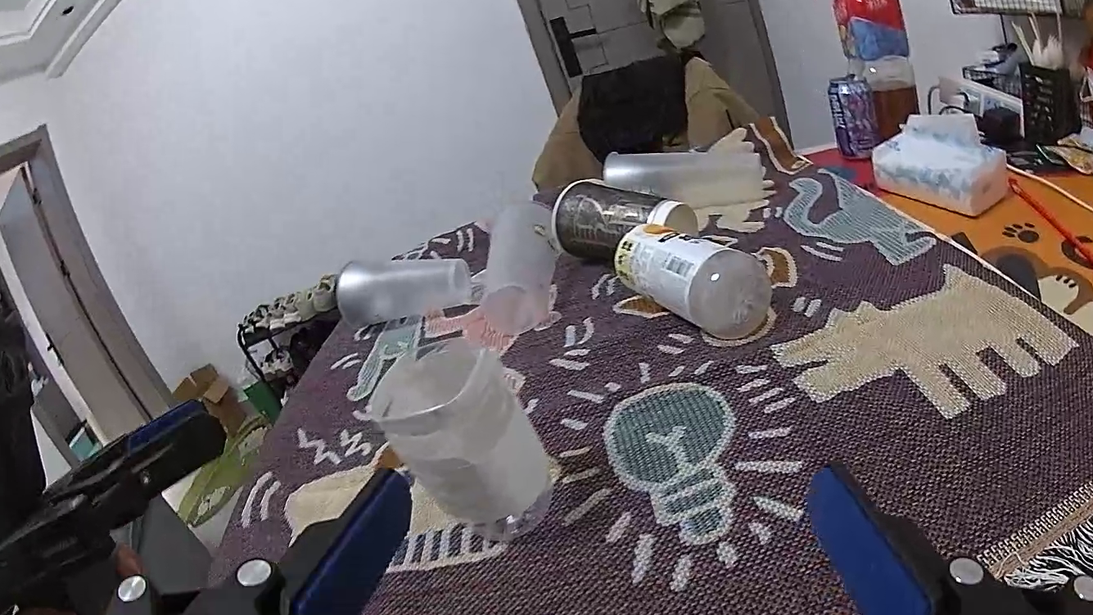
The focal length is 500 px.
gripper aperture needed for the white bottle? ~6 centimetres
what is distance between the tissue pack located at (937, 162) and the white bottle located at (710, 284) ~31 centimetres
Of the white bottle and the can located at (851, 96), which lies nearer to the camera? the white bottle
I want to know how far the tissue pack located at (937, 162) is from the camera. ~42 centimetres
